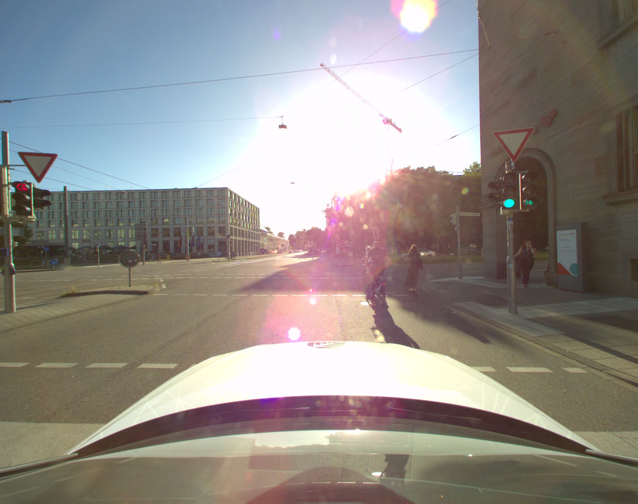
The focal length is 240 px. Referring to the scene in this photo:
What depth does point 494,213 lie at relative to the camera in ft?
34.4

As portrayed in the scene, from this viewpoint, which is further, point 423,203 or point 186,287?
point 423,203

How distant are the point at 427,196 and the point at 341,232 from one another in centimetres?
1533

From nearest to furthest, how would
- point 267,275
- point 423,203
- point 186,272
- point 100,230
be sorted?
point 267,275 → point 186,272 → point 423,203 → point 100,230

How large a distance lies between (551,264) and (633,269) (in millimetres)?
1988

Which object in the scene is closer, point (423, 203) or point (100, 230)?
point (423, 203)

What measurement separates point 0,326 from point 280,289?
671 centimetres

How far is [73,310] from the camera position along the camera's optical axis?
610 centimetres

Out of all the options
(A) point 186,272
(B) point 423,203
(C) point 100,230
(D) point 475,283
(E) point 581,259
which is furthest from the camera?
(C) point 100,230

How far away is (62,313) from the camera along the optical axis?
5761mm

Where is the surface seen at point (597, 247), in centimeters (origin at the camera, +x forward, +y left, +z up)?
(655, -751, 7)

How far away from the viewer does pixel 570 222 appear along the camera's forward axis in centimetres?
726

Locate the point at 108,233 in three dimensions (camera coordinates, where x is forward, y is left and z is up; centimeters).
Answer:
(7988, 7193, 578)

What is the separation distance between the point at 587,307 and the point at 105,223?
109 m

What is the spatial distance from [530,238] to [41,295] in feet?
58.4

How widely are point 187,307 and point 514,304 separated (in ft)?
26.6

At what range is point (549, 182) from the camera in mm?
7872

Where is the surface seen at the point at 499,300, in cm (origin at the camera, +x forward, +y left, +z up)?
(664, -488, -137)

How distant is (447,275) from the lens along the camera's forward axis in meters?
13.1

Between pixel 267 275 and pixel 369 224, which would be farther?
pixel 369 224

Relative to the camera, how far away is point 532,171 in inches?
208

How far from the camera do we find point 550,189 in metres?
7.84

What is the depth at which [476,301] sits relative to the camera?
6.76 meters
